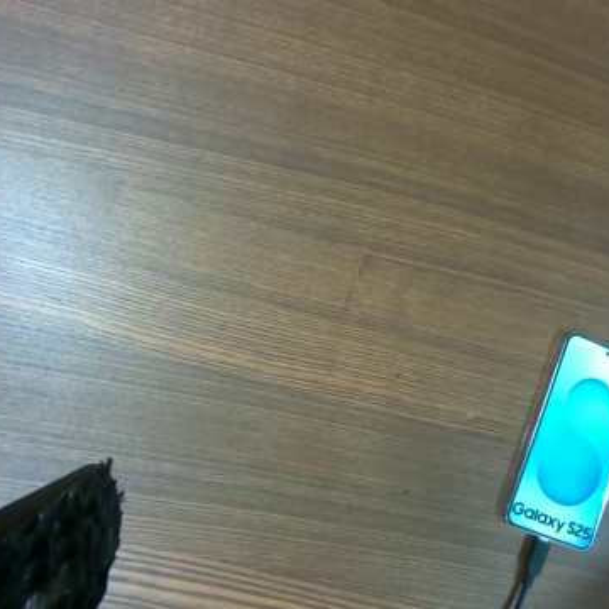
The horizontal offset in the image from the tool tip to the phone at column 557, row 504 is 123 mm right.
Per the wrist feed, pointing the jaws at the phone needs a move down.
Counting only the direction the gripper points, the phone is ahead of the jaw tips by 220 mm.
